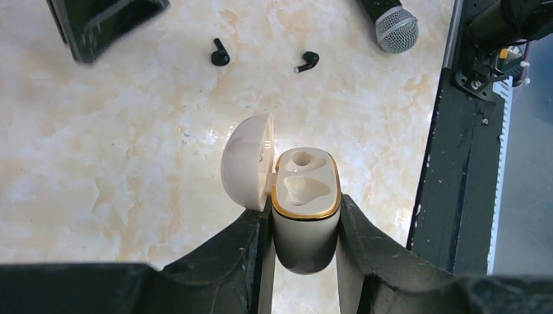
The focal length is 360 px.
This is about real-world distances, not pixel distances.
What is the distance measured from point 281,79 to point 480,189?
295 millimetres

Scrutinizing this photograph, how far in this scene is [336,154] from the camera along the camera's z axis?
0.39 m

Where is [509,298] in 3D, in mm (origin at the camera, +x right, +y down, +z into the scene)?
(21, 13, 30)

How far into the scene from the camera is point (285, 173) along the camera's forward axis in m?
0.12

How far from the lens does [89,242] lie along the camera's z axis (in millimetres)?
292

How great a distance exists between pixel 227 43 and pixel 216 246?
315 millimetres

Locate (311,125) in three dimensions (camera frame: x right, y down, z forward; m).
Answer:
(0.038, -0.034, 0.384)

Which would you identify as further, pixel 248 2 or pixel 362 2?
pixel 362 2

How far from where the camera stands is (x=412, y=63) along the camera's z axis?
0.46 m

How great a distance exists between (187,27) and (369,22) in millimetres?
228

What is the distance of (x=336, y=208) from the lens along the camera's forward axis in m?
0.11

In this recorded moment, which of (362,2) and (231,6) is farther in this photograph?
(362,2)

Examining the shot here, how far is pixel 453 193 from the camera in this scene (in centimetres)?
42.8

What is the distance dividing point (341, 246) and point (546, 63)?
2.141 ft

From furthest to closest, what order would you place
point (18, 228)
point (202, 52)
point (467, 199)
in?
1. point (467, 199)
2. point (202, 52)
3. point (18, 228)

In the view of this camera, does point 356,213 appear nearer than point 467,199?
Yes

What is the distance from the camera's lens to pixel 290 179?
0.398 feet

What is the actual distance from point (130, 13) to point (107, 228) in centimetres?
16.9

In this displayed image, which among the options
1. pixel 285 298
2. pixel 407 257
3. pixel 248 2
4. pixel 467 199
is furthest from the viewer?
pixel 467 199

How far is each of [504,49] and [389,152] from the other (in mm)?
249

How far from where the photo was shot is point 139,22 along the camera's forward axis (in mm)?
244

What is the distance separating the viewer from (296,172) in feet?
0.41

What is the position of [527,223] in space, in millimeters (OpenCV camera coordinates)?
(344, 92, 459)
